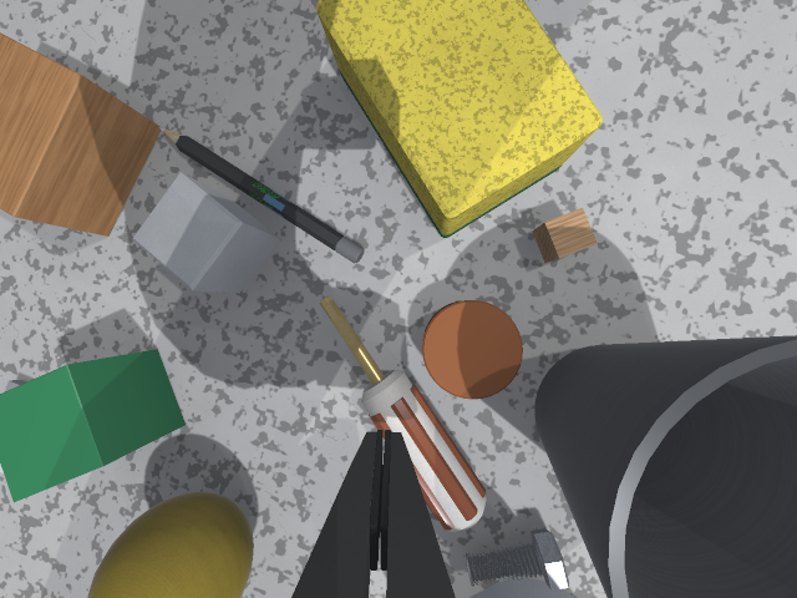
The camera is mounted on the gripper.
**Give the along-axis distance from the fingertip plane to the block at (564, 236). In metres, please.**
roughly 0.046 meters

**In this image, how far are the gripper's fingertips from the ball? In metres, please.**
roughly 0.087 meters

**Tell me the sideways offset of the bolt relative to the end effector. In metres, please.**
right: 0.058 meters

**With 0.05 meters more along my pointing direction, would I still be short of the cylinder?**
no

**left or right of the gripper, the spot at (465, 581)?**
right

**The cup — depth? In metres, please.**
roughly 0.124 meters

